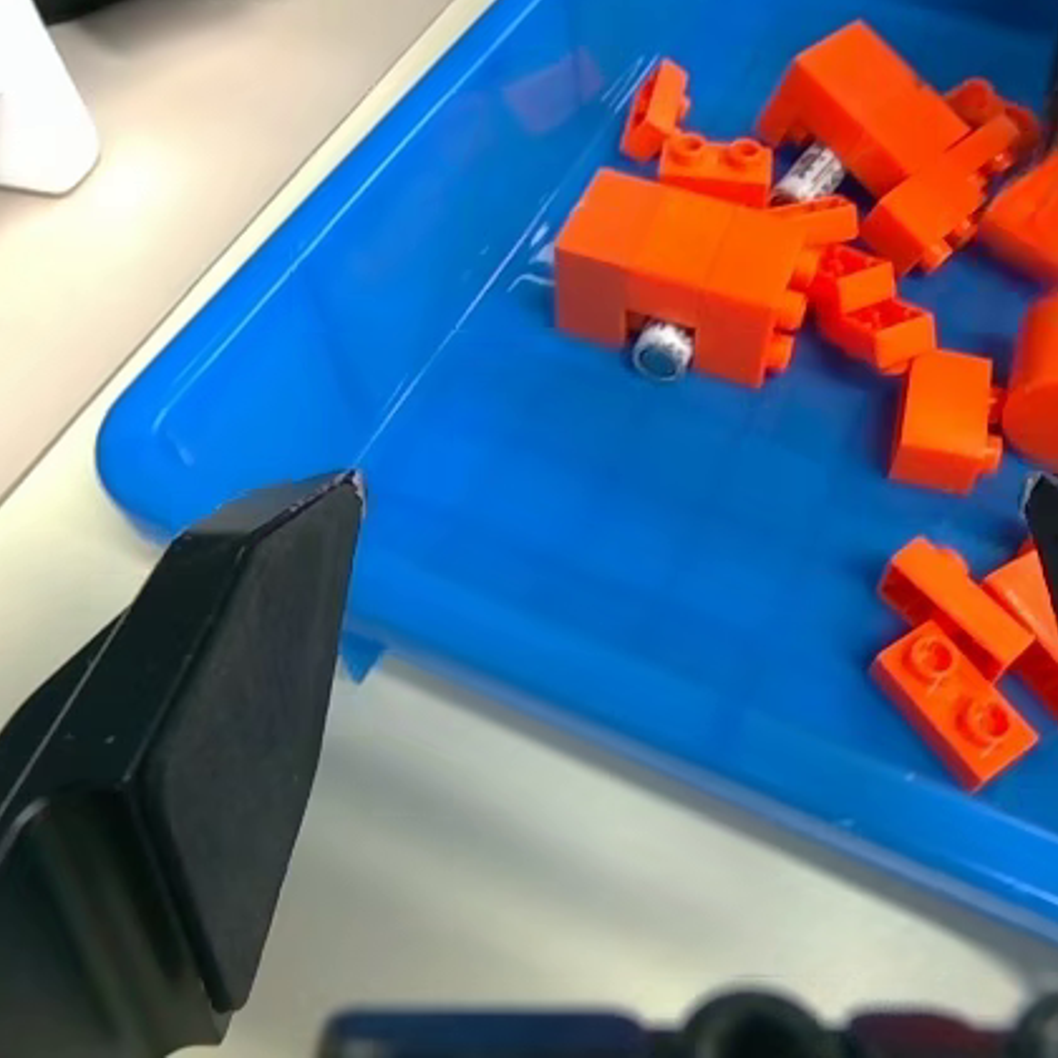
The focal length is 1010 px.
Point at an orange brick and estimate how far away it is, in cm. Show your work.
Position in the image: (925, 673)
Opposite edges: (900, 643), (1006, 768)
Size in the image = √((1006 − 900)² + (768 − 643)²) = 164 px
Actual size ≈ 2.8 cm
Distance = focal length × actual size ÷ size in the image = 1010 × 2.8 ÷ 164 = 17.2 cm
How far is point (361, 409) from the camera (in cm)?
22.1
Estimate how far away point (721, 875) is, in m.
0.177
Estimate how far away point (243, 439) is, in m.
0.185
